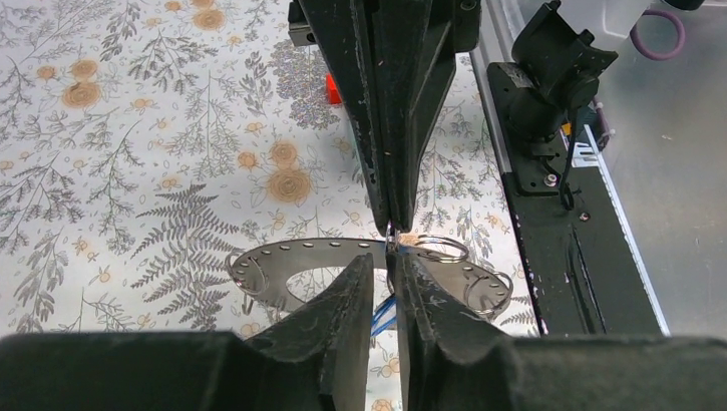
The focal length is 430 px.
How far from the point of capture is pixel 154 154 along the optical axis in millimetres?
469

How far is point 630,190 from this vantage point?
0.482 m

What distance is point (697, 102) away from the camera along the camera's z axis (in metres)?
0.562

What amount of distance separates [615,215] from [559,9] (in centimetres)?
22.9

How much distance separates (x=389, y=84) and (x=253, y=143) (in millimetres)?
379

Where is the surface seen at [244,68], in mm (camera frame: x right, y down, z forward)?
(-145, -168, 538)

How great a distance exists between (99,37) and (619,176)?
25.71 inches

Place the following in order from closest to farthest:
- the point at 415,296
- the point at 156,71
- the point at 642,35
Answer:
1. the point at 415,296
2. the point at 156,71
3. the point at 642,35

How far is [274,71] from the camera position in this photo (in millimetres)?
538

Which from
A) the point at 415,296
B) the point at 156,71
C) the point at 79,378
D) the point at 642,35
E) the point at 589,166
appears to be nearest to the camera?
the point at 79,378

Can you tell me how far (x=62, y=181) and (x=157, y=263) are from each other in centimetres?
14.0

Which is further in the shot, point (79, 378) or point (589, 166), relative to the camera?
point (589, 166)

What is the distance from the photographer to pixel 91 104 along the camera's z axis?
0.496 meters

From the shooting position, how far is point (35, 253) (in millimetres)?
409

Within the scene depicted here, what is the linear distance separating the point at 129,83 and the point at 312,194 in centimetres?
26.1

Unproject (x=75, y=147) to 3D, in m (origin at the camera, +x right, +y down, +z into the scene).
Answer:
(-0.302, -0.061, 0.467)

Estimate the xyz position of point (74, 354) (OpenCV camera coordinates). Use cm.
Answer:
(-2.2, 1.1, 3.3)

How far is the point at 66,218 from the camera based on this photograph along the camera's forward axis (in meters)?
0.428

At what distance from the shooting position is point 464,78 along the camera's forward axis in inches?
21.84

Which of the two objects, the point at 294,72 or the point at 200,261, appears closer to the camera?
the point at 200,261

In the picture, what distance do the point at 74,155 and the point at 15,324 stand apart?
0.572 ft

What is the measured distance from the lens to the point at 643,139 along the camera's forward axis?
1.712 feet

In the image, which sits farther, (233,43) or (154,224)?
(233,43)
